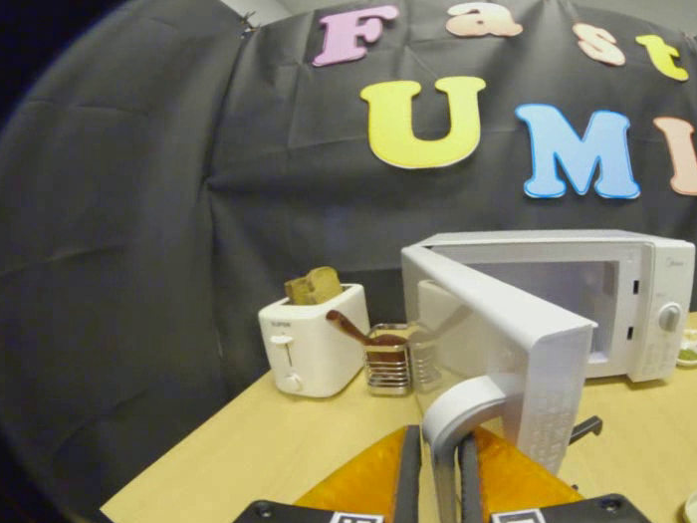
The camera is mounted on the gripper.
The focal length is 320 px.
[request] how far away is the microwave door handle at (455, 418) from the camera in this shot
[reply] The microwave door handle at (455, 418) sits about 11.1 cm away.
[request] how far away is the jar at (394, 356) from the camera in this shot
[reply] The jar at (394, 356) sits about 50.3 cm away.
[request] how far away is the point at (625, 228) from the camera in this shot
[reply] The point at (625, 228) sits about 62.9 cm away.
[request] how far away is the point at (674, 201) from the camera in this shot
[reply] The point at (674, 201) sits about 55.4 cm away.
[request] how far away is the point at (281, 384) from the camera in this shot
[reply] The point at (281, 384) sits about 53.3 cm away.
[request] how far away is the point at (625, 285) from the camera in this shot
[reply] The point at (625, 285) sits about 34.0 cm away.
